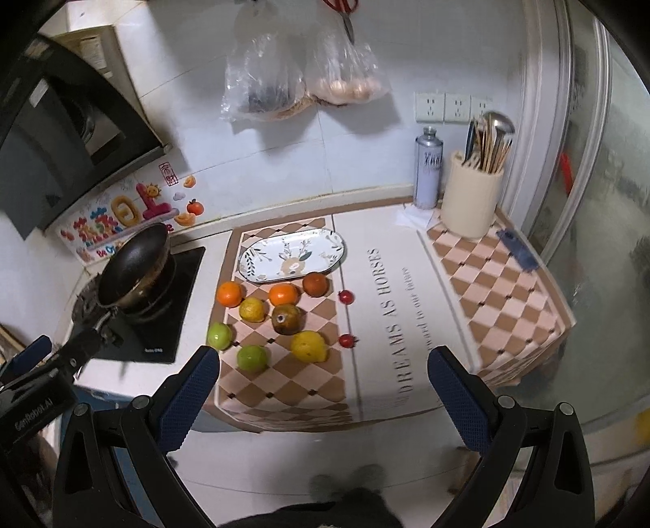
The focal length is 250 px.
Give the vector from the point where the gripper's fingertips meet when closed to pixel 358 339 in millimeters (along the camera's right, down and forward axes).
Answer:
(70, 90, 353)

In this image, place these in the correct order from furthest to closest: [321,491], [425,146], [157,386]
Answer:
[321,491], [425,146], [157,386]

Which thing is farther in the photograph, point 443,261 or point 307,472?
point 307,472

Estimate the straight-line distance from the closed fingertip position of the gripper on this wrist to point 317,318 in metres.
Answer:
0.406

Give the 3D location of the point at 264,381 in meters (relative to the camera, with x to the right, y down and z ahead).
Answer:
(-0.115, 0.208, 0.454)

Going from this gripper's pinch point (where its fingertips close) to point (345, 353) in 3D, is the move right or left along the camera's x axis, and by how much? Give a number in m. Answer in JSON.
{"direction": "right", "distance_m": 0.041}

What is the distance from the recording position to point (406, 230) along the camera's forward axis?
2.141 ft

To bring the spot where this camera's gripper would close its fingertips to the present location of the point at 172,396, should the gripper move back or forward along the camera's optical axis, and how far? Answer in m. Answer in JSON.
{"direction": "back", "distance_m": 0.060}

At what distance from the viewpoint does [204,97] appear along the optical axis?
46.1 centimetres

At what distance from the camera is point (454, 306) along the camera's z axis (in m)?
0.486

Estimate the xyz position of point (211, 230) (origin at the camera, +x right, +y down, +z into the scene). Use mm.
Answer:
(-377, -152, 787)

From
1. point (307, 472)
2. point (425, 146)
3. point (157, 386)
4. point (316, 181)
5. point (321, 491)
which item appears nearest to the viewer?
point (157, 386)

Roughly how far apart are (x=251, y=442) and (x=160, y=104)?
140.9 centimetres

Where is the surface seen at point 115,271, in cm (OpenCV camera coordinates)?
(-67.9, -1.4, 61.5)

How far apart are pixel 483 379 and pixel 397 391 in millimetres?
227

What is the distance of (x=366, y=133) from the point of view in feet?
1.953

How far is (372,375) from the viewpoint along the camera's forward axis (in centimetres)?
43.1

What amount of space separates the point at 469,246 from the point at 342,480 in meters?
1.066

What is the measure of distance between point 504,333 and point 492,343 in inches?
1.63

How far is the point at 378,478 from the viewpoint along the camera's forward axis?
0.819 metres

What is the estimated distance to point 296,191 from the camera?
2.393 feet

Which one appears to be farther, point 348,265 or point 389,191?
point 389,191

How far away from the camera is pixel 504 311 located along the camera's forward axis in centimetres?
44.8

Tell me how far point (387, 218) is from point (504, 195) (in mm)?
427

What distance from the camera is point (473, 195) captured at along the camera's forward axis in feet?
1.643

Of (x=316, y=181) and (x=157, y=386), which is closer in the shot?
(x=157, y=386)

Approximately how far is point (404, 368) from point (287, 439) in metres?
0.901
